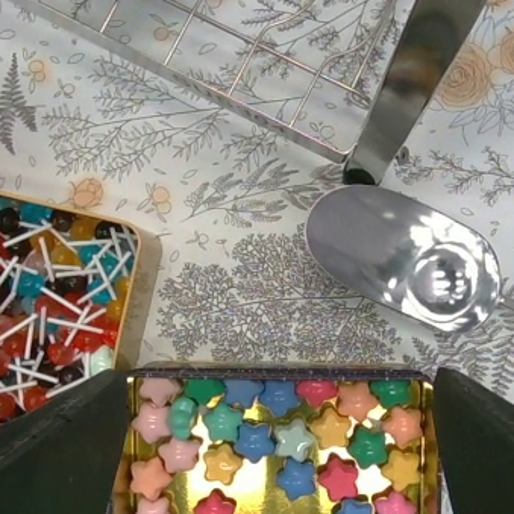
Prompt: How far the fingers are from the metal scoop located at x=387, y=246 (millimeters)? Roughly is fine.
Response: 172

